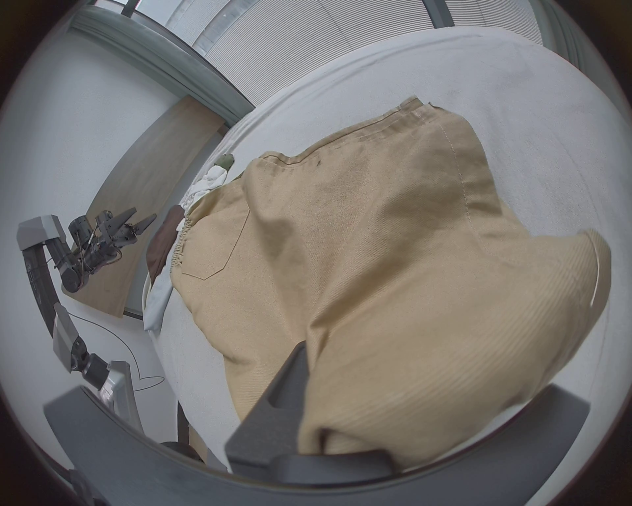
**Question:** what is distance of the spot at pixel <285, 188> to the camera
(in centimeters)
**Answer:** approximately 16.0cm

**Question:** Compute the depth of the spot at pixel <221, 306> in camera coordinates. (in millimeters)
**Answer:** approximately 138mm

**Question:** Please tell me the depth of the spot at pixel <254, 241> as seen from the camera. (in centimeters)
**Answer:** approximately 16.5cm

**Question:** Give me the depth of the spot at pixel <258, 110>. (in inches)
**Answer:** approximately 30.8in

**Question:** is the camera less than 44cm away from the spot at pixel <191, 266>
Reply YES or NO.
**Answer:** YES

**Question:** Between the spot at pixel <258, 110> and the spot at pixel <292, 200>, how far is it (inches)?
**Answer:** approximately 41.6in

